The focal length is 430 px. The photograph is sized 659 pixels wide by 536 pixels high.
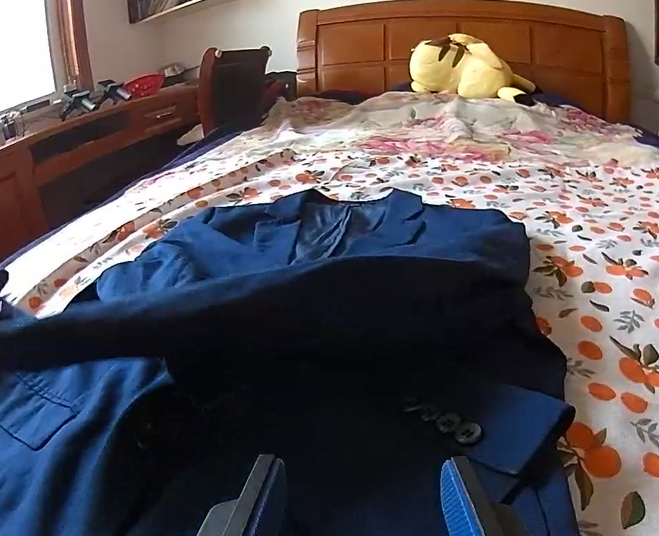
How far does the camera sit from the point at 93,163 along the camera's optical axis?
1518mm

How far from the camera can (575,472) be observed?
0.578 ft

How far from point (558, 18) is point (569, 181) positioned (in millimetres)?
1372

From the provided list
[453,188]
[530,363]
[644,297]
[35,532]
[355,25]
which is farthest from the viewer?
[355,25]

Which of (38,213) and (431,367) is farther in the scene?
(38,213)

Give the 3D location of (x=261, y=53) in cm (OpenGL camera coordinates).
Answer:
(-28.3, 87.5, -158.8)

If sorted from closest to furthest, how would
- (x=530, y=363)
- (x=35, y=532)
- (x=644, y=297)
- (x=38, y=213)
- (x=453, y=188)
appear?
(x=35, y=532)
(x=530, y=363)
(x=644, y=297)
(x=453, y=188)
(x=38, y=213)

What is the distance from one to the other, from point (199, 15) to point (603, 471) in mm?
2555

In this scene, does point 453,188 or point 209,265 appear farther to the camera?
point 453,188

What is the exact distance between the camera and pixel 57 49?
1617 millimetres

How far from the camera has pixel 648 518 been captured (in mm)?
138

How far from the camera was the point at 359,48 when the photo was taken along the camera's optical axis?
1.78 meters

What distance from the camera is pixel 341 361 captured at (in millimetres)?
220

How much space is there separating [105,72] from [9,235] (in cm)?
117.2

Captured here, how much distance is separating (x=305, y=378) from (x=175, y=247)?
0.949 feet

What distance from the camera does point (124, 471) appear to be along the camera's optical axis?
179mm

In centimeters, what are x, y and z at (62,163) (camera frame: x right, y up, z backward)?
(-94.4, 41.9, -131.1)

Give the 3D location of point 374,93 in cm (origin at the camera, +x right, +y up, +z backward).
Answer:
(17.8, 77.1, -179.1)

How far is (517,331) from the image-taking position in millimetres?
251

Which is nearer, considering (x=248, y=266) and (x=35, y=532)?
(x=35, y=532)

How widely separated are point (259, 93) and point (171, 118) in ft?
1.45

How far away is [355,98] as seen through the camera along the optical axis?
1.73m

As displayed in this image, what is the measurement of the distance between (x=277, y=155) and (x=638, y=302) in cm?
73.4
